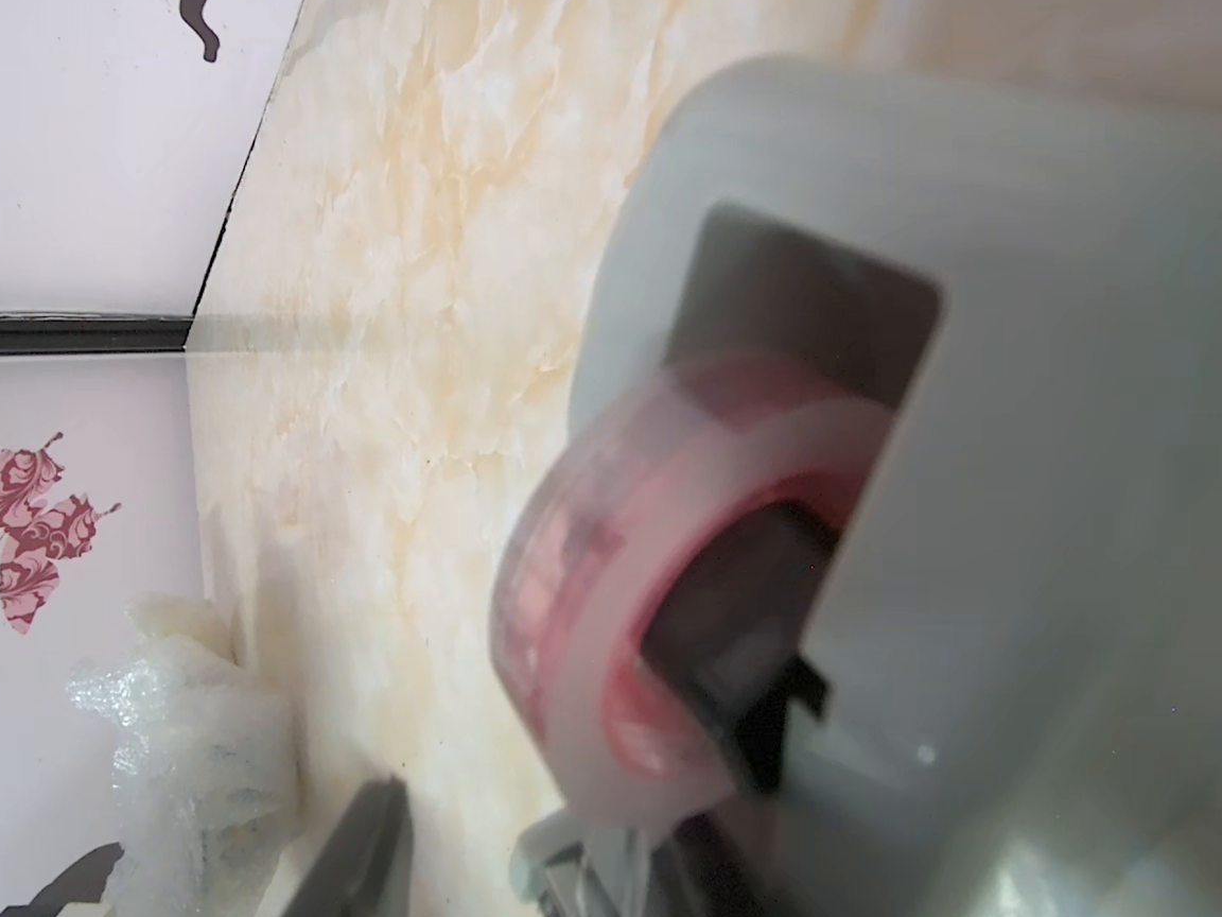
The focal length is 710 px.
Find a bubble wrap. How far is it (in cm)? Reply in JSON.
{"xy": [207, 757], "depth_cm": 36.7}
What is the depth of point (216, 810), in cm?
37.0
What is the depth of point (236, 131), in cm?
50.3
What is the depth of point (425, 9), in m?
0.23
